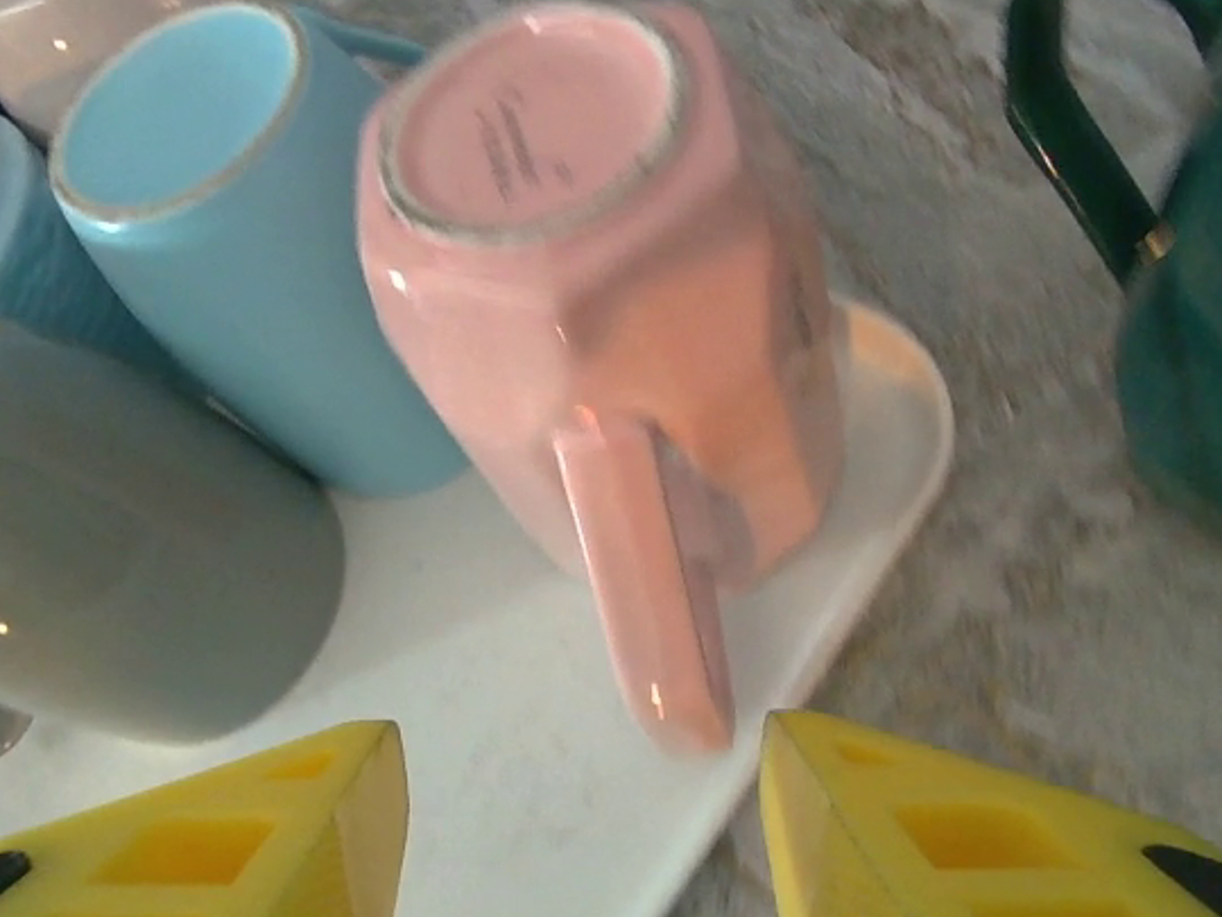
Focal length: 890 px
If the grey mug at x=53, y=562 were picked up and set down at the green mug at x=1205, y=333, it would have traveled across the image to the right.
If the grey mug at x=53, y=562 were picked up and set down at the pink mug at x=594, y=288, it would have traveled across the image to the right.
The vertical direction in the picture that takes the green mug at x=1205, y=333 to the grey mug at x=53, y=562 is down.
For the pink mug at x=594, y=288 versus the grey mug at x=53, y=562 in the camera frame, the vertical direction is up.
